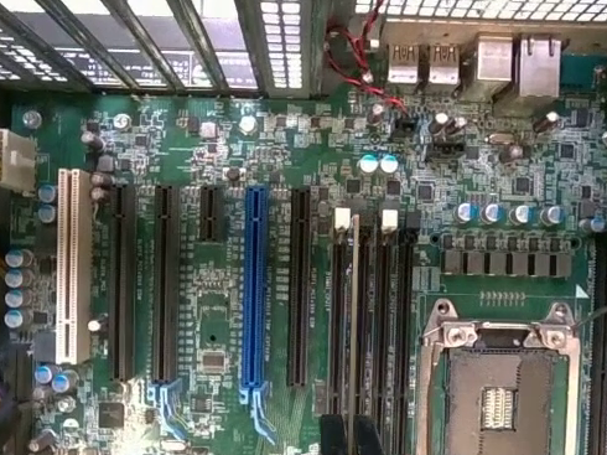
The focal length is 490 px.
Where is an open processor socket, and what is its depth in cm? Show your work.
Pixel: (498, 406)
Endpoints: (418, 392), (578, 399)
Span in pixels = √((578 - 418)² + (399 - 392)²) = 160 px
Physical span ≈ 7.7 cm
Depth = focal length × physical span / span in pixels = 490 × 7.7 / 160 = 23.6 cm
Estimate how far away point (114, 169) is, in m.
0.226
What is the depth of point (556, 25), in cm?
19.0
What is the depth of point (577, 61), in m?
0.216
